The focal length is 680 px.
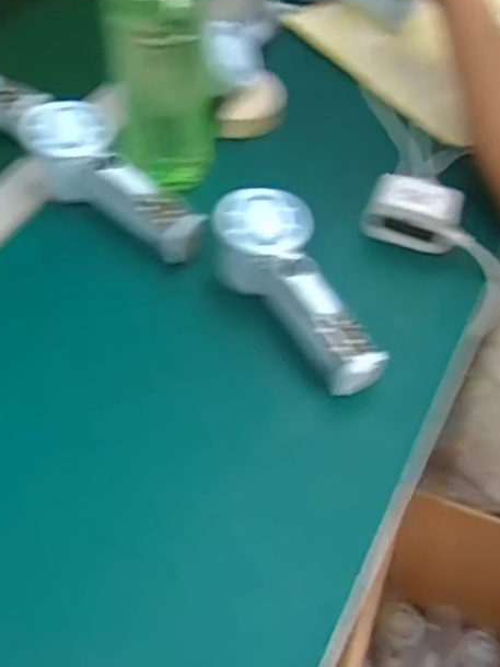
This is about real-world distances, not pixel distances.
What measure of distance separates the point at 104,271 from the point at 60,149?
0.334 ft

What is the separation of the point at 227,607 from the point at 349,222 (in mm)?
355

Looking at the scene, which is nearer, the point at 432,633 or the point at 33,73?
the point at 33,73

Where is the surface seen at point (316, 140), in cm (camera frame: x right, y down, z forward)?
(5.9, -17.2, 60.8)

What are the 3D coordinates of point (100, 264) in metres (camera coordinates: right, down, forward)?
(-0.120, -0.056, 0.551)

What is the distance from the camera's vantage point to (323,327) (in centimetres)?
44.5

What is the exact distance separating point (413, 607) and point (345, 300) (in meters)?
0.63

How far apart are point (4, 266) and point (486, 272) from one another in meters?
0.37

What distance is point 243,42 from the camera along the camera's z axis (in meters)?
0.58

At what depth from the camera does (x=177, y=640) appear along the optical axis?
0.60 metres

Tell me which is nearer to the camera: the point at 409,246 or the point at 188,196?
the point at 409,246

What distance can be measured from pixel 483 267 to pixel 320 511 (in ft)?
0.82

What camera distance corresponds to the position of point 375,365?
17.15 inches

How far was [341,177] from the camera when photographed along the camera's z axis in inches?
22.96

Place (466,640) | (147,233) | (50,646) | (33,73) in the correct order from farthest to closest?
(466,640)
(33,73)
(50,646)
(147,233)

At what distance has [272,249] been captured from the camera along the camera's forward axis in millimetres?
463

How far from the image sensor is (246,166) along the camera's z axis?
60.9cm

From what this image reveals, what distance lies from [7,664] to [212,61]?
20.87 inches

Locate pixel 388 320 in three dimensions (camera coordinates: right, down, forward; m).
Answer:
(0.112, -0.010, 0.548)

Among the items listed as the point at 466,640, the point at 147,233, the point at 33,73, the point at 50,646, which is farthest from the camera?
the point at 466,640

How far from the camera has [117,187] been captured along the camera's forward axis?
0.50 metres

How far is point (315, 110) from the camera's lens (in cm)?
62.3
